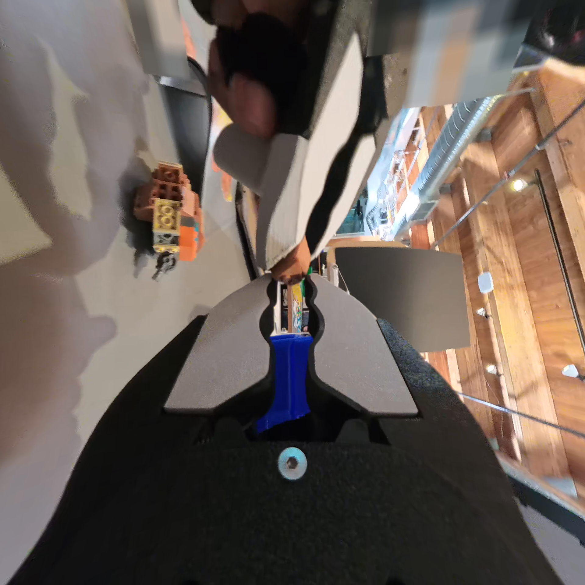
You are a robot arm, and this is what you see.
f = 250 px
The distance between the camera and the point at (577, 193) comes out to 205.8 cm.
Seen from the camera, the point at (503, 230) lies at a depth of 328.5 cm.
In this image, the depth of the point at (308, 387) is roughly 7.6 cm.
